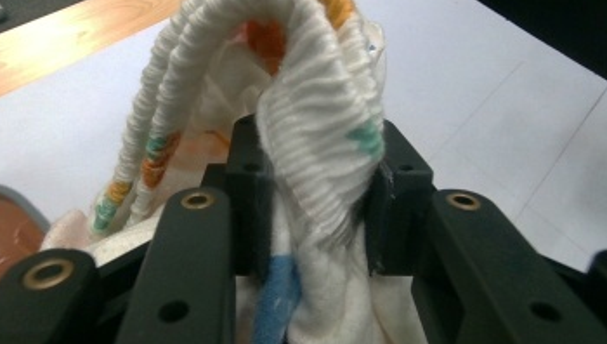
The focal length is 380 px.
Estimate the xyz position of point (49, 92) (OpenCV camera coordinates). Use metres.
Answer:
(-0.229, -0.071, 0.327)

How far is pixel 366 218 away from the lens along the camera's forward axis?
0.317 feet

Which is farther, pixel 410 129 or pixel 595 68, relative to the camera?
pixel 595 68

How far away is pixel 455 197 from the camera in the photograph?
0.09m

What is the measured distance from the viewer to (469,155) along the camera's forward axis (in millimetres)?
381

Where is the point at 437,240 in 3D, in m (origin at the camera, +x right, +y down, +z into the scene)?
(0.028, 0.014, 0.078)

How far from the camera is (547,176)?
1.268ft

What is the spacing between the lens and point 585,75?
480 mm

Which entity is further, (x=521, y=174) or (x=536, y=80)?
(x=536, y=80)

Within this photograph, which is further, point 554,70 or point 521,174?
point 554,70

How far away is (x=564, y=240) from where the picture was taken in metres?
0.35

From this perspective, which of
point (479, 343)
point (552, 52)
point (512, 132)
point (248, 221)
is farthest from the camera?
point (552, 52)

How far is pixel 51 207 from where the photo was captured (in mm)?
274

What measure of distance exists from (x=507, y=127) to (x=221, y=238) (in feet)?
1.37

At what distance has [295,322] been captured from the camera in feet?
0.28

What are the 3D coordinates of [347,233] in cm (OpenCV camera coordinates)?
(1.1, 1.5, 9.4)

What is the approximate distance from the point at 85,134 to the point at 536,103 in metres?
0.47

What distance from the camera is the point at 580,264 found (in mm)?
340

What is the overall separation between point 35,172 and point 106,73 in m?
0.12

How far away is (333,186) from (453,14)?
49.5cm

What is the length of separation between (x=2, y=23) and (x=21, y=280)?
1.55m

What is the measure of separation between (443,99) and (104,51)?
0.35m

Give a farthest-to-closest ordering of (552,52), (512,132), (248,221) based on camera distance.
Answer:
(552,52)
(512,132)
(248,221)
